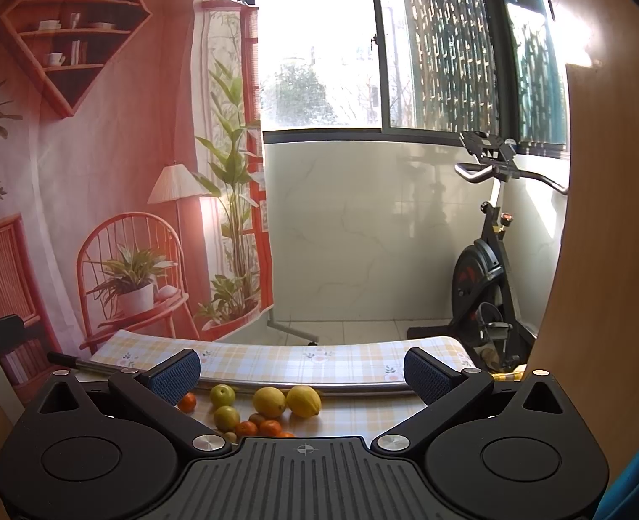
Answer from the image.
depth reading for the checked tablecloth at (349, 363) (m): 0.7
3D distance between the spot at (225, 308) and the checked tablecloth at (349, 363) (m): 0.8
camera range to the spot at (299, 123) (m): 1.6
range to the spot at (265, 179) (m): 1.4
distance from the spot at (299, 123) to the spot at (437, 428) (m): 1.7
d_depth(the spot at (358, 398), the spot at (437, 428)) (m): 0.5
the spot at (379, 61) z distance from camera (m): 1.4
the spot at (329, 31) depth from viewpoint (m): 1.4
